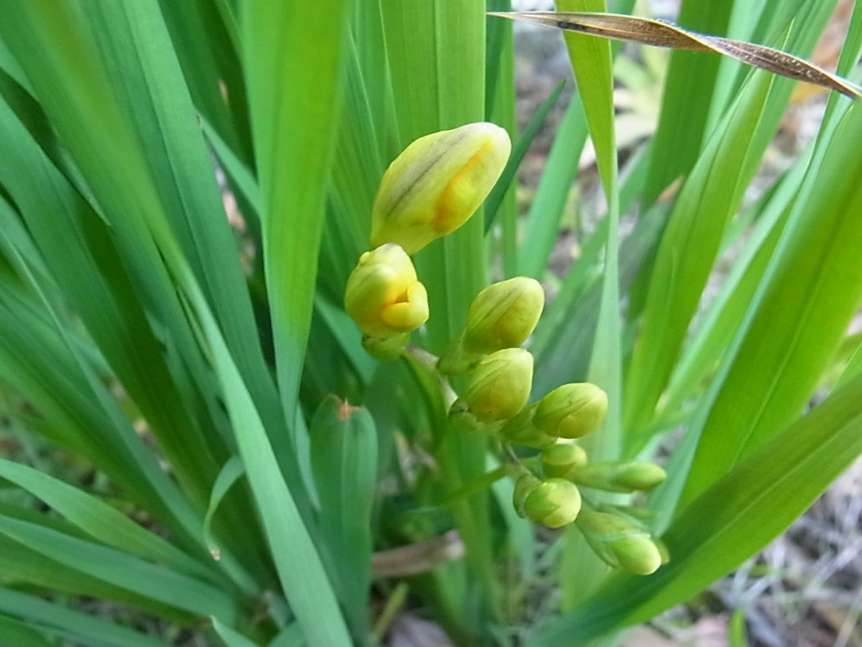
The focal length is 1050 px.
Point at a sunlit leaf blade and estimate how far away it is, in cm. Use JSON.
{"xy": [689, 268], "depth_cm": 23.2}
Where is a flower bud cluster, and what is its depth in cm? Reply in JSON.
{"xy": [492, 344], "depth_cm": 19.1}
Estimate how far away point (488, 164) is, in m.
0.169
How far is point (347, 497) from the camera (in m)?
0.219
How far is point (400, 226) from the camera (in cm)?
17.4
